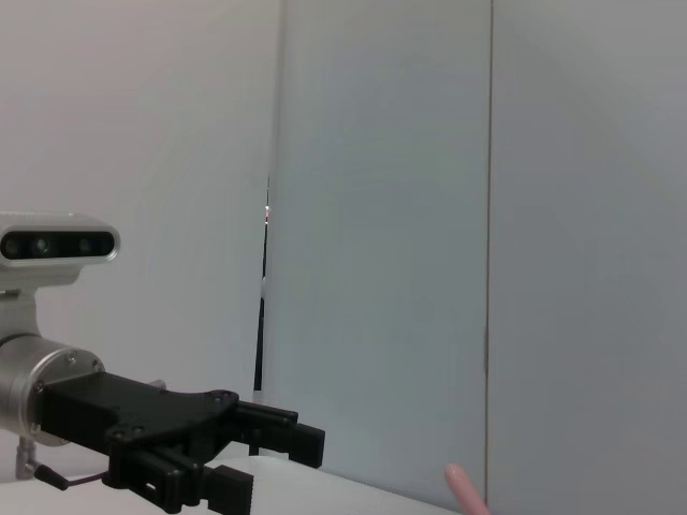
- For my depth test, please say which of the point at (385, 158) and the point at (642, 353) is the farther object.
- The point at (385, 158)
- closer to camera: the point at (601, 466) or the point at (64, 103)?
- The point at (601, 466)
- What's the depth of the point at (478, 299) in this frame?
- 71.2 cm
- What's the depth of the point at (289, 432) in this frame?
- 34.8 cm
